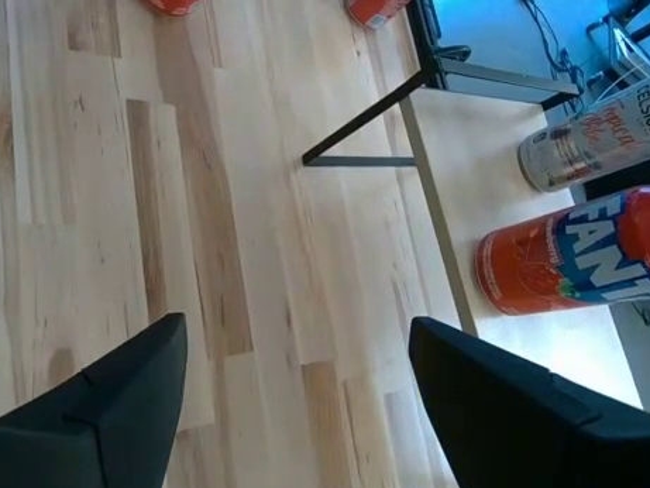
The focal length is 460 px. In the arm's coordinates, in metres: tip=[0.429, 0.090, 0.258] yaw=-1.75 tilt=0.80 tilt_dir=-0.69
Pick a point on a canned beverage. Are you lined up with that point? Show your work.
Canned beverage: at (618, 248)
Going straight down, the gripper lands at: (117, 378)
Offset right in the picture: about 0.222 m
Offset up in the picture: about 0.064 m
Picture right, in the arm's axes = (cos(yaw), sin(yaw)) = (cos(-1.75), sin(-1.75)) = (-0.178, -0.984)
Picture up, in the arm's axes = (-sin(yaw), cos(yaw)) = (0.984, -0.178)
Move = offset right * picture right + offset up * picture up = 0.222 * (-0.178, -0.984) + 0.064 * (0.984, -0.178) = (0.023, -0.230) m
Target = tip + move = (0.429, 0.090) + (0.023, -0.230) = (0.452, -0.140) m
Length of the move = sqrt(0.023^2 + (-0.230)^2) = 0.231 m
Lined up (within 0.02 m)? 0.231 >= 0.02, so no
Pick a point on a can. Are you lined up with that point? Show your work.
Can: at (636, 126)
Going straight down, the gripper lands at: (117, 378)
Offset right in the picture: about 0.309 m
Offset up in the picture: about 0.174 m
Picture right, in the arm's axes = (cos(yaw), sin(yaw)) = (cos(-1.75), sin(-1.75)) = (-0.178, -0.984)
Picture up, in the arm's axes = (-sin(yaw), cos(yaw)) = (0.984, -0.178)
Move = offset right * picture right + offset up * picture up = 0.309 * (-0.178, -0.984) + 0.174 * (0.984, -0.178) = (0.116, -0.335) m
Target = tip + move = (0.429, 0.090) + (0.116, -0.335) = (0.545, -0.245) m
Length of the move = sqrt(0.116^2 + (-0.335)^2) = 0.355 m
Lined up (within 0.02 m)? 0.355 >= 0.02, so no
